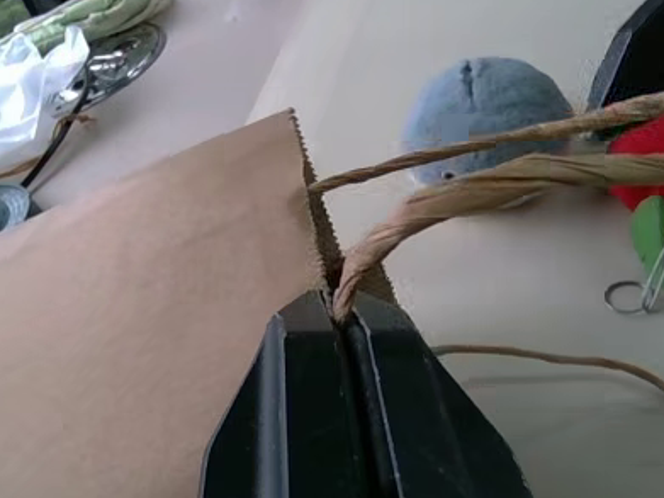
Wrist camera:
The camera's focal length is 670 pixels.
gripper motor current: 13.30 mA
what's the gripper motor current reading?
The gripper motor current reads 13.30 mA.

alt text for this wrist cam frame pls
A black gripper pinches a twisted brown paper handle beside a brown paper bag, with assorted items on a pale surface behind it.

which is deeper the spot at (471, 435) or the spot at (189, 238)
The spot at (189, 238)

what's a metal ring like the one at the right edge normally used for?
A small metal ring like that is normally used to hold keys or attach a tag or charm.

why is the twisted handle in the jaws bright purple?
It isn't purple, the twisted handle in the jaws is brown.

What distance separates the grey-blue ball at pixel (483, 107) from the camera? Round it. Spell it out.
Thirty centimetres

